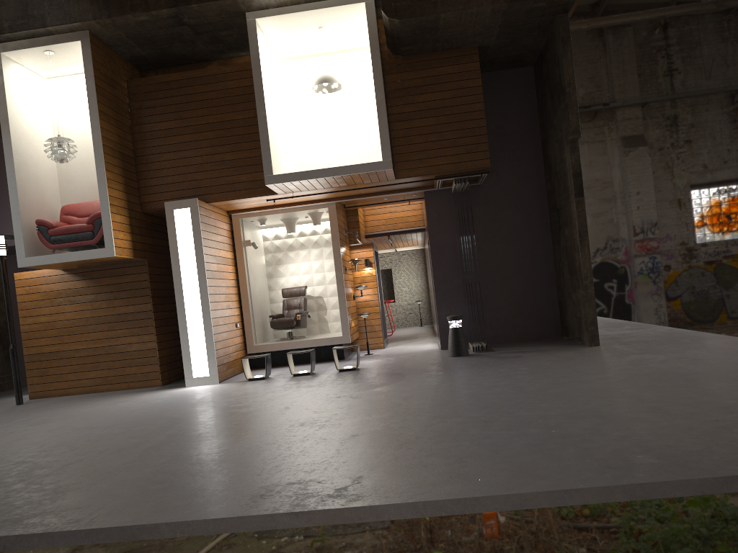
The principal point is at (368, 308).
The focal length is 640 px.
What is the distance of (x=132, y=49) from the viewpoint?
35.3 feet

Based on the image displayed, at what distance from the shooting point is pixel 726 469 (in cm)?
351

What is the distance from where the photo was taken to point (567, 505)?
11.4ft

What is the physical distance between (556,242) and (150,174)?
23.8 ft

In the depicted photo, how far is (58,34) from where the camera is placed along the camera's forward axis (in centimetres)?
992

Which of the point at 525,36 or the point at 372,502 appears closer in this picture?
the point at 372,502

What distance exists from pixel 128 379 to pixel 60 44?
18.2 ft

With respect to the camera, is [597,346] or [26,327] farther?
[26,327]

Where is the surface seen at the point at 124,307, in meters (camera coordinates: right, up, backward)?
(-4.28, 0.01, -11.15)

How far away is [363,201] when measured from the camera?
42.1ft

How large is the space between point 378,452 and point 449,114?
291 inches

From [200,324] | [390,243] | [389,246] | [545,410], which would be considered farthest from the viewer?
[389,246]

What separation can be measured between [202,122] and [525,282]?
647 centimetres

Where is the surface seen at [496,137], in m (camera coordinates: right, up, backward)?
(2.38, 3.19, -11.92)

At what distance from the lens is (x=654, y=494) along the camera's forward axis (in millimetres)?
3430

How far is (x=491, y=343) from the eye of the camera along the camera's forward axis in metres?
12.0

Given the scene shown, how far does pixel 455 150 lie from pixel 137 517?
832 cm

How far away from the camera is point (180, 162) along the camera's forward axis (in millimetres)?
10999

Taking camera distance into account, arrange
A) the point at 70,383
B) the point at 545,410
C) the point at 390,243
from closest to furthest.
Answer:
1. the point at 545,410
2. the point at 70,383
3. the point at 390,243

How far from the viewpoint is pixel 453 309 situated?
476 inches

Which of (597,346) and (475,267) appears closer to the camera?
(597,346)

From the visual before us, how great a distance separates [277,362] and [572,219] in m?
6.05

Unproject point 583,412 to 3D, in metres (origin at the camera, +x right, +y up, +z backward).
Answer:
(1.79, -0.87, -5.34)
